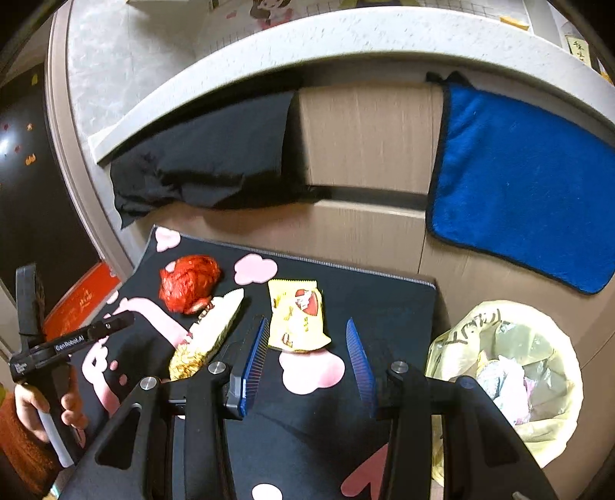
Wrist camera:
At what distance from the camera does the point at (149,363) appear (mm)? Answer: 265 mm
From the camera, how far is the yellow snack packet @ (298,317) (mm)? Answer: 273 mm
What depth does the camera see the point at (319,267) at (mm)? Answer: 358 mm
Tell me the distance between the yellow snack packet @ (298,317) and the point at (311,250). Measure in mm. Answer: 134 mm
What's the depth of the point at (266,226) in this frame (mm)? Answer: 389 mm
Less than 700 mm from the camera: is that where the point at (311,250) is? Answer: yes
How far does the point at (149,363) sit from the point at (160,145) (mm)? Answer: 376 mm
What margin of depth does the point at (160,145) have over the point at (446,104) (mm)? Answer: 180 mm
